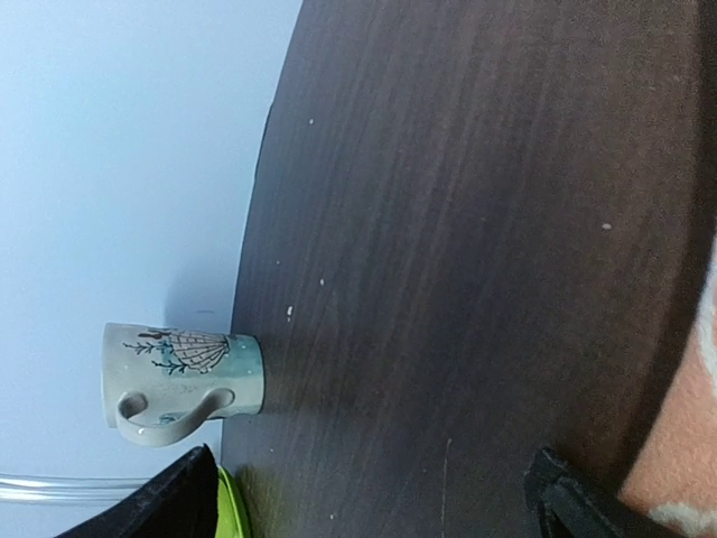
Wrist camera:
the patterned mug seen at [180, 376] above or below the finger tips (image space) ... above
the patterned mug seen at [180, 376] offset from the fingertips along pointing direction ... 0.15 m
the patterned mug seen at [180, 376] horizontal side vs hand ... left
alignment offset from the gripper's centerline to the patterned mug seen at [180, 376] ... 0.15 m to the left and 0.09 m down
